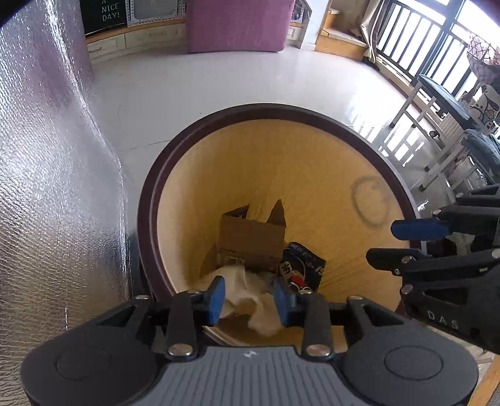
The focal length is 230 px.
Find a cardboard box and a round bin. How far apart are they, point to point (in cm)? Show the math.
Cardboard box: pixel (254, 244), depth ≈ 30.8 cm
Round bin: pixel (341, 193), depth ≈ 26.9 cm
Offset in the image plane ≈ 12.4 cm
Depth offset = 30.8 - 26.9 = 3.9 cm
Straight-line distance = √(offset in the image plane² + depth offset²) = √(12.4² + 3.9²) = 13.0 cm
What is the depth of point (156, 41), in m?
1.19
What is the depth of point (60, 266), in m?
0.14
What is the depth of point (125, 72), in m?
1.08
